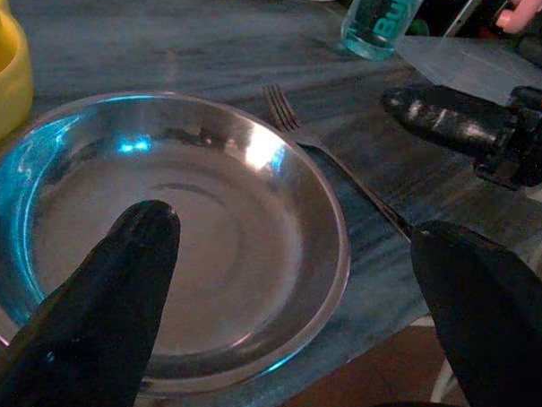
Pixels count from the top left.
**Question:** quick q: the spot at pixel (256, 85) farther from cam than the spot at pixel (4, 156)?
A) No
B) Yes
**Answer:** B

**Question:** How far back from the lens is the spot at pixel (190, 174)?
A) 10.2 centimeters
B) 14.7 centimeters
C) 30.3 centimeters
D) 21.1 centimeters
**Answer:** D

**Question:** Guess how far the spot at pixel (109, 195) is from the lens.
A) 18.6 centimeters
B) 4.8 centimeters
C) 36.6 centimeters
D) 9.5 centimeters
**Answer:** A

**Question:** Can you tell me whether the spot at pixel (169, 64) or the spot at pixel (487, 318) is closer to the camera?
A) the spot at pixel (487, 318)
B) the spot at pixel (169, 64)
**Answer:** A

